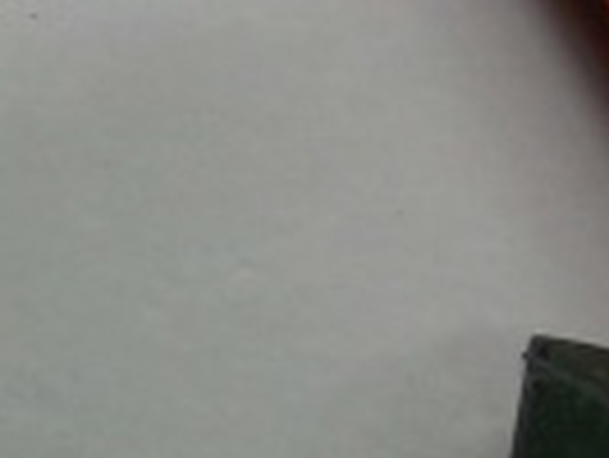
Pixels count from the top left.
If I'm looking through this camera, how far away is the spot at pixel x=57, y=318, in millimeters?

110 mm.

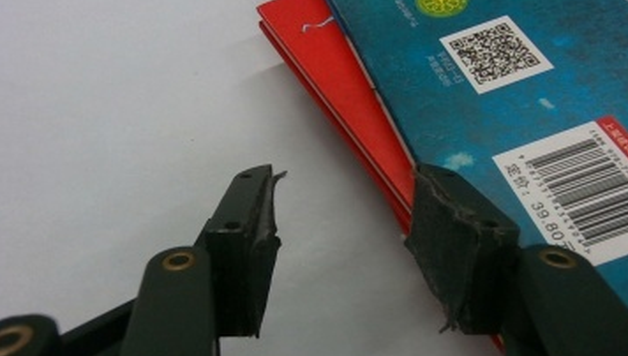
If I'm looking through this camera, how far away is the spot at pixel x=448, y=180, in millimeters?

82 mm.

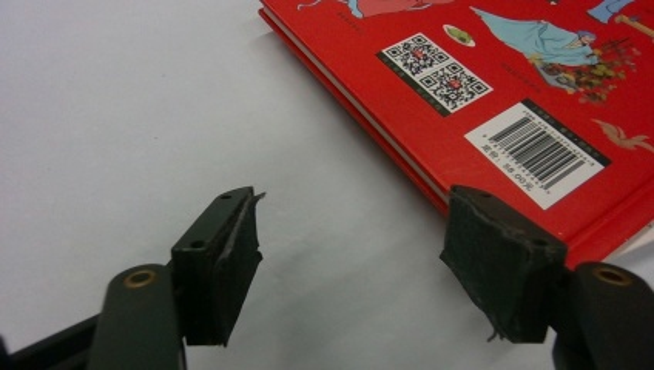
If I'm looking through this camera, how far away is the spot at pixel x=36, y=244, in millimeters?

128 mm.

